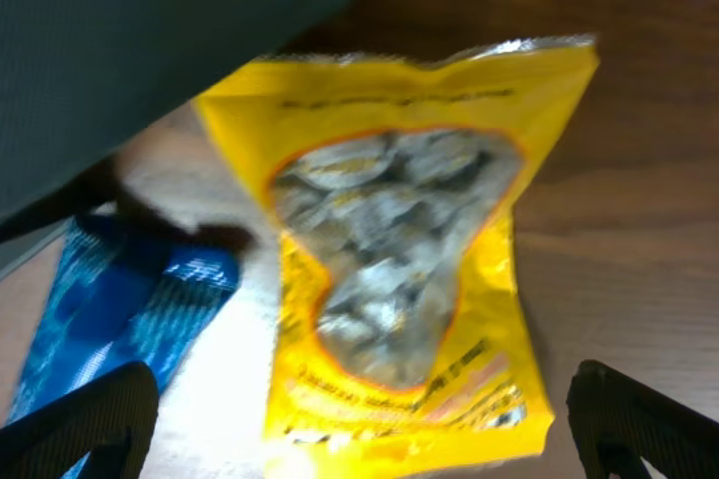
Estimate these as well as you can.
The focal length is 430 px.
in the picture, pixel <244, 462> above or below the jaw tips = Below.
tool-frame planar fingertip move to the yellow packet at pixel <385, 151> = Right by 0.3 in, up by 1.7 in.
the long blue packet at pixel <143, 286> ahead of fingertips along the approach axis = 1.9 in.
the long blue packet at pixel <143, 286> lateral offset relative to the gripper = Left by 2.7 in.
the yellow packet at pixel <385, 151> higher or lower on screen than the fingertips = Higher.
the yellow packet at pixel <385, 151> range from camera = 4.6 in.
